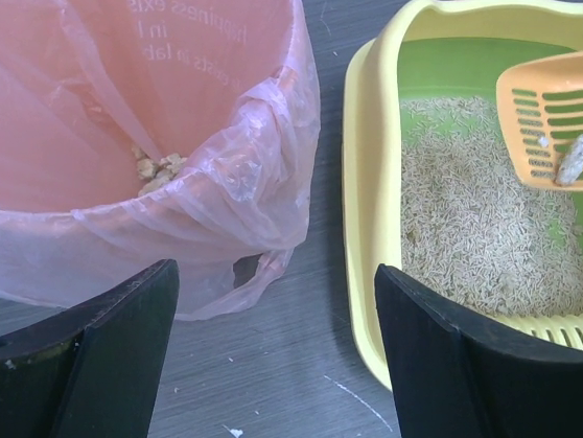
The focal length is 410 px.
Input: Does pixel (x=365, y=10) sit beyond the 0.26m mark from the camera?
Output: yes
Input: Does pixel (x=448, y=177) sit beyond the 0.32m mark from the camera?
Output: yes
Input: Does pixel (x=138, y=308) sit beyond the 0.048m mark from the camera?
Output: yes
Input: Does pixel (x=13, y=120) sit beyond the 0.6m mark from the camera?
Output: no
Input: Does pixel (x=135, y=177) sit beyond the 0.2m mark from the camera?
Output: yes
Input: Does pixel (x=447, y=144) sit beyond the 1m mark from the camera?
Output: no
